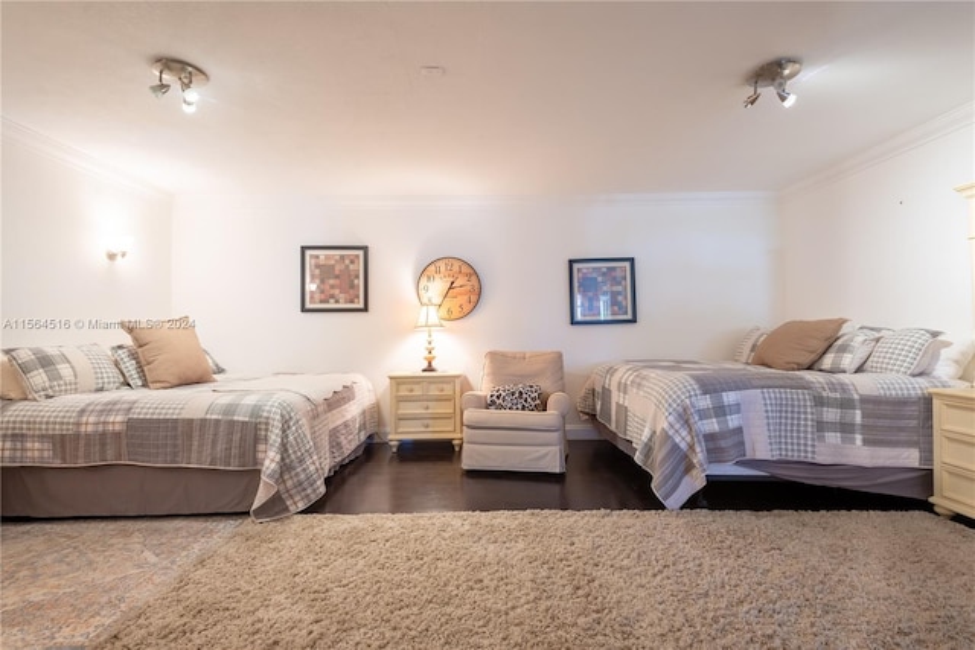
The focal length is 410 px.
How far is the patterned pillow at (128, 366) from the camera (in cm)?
274.9
